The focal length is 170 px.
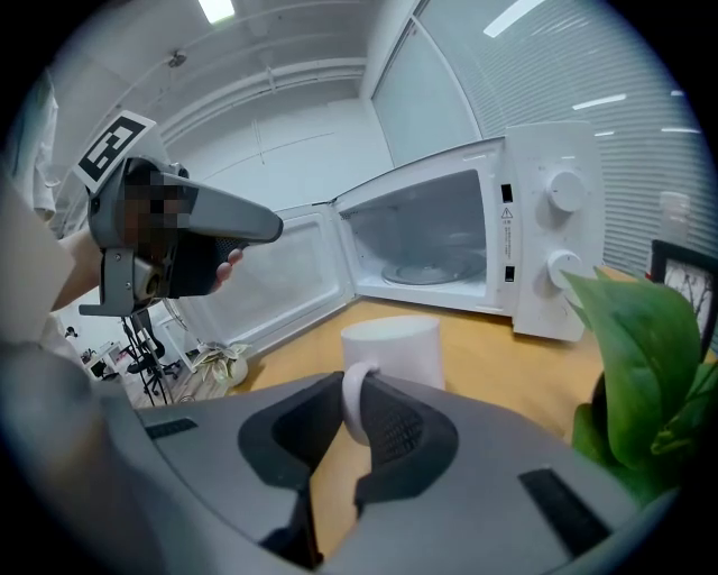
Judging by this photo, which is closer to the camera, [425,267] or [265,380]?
[265,380]

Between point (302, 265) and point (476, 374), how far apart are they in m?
0.347

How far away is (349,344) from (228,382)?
24.8 centimetres

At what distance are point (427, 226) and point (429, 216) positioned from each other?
0.032 m

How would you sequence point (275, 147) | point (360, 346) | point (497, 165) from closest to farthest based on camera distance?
point (360, 346), point (497, 165), point (275, 147)

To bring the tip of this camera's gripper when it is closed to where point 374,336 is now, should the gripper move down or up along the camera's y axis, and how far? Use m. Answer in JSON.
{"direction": "up", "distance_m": 0.020}

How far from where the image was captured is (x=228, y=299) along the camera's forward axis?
26.5 cm

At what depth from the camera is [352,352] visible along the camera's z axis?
0.370ft

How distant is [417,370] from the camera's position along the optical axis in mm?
107

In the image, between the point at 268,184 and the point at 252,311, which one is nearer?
the point at 252,311

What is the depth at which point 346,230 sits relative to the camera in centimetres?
38.2

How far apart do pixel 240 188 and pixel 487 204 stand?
7.235 feet

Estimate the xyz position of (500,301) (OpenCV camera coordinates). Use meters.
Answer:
(0.207, 0.020, 0.203)

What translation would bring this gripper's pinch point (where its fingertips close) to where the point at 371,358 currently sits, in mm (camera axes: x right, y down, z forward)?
(16, -5, 2)

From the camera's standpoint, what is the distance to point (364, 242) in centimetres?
45.2

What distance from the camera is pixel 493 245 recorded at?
18.6 centimetres

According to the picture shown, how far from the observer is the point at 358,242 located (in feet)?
1.427

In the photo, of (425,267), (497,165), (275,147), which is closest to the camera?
(497,165)

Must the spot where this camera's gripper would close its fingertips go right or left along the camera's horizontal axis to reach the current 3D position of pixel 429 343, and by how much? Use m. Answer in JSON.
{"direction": "right", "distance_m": 0.057}

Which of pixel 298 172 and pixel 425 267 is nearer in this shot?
pixel 425 267

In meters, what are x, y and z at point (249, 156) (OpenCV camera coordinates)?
(-1.207, -1.467, 1.420)

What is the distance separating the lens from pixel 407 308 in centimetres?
34.5

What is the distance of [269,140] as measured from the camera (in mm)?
1416

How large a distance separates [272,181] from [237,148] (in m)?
0.646

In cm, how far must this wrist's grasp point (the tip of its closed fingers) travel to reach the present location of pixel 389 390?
3.3

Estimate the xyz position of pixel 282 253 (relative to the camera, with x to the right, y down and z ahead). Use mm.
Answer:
(-150, -69, 316)

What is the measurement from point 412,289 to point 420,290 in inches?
0.64
